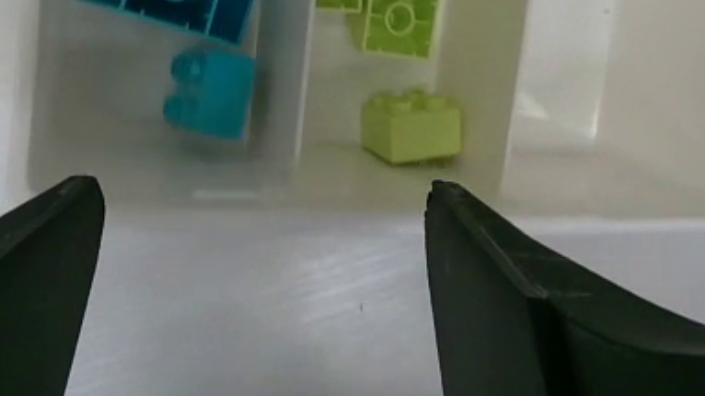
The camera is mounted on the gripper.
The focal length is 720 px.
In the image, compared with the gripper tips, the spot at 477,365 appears lower.
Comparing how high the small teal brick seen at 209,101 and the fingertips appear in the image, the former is higher.
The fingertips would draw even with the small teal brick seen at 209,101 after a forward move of 9.0 cm.
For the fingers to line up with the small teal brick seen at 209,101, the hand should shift 2.1 cm to the left.
